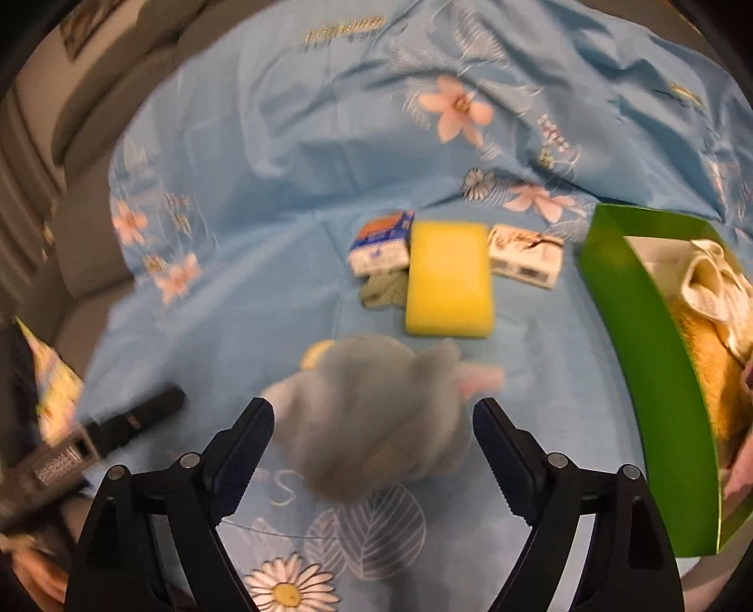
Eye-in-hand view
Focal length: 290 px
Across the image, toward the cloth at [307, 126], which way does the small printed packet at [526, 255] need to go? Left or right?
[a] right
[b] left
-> b
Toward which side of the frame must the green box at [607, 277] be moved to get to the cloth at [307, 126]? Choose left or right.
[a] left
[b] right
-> a
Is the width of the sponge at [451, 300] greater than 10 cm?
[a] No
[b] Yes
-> a
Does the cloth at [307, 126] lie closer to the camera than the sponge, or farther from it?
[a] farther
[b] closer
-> a
